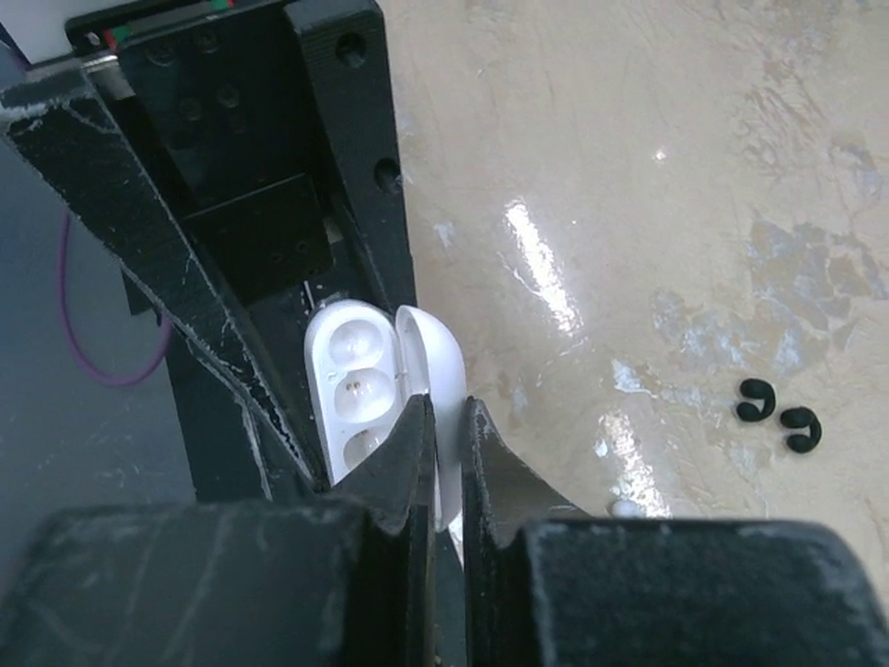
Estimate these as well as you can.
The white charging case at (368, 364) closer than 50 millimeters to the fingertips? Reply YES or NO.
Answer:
YES.
